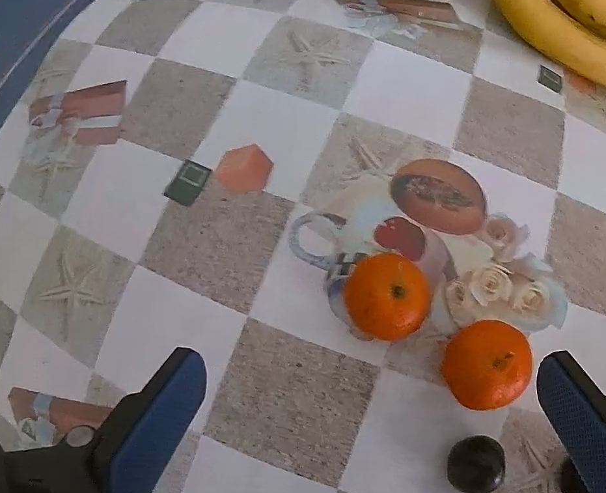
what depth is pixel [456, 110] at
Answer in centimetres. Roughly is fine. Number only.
22
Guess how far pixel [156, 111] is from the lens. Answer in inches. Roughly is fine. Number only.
9
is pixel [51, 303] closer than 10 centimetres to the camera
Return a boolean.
False
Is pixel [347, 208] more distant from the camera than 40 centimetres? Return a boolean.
False
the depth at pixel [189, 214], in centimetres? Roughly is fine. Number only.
21
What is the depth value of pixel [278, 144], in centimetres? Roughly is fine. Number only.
22
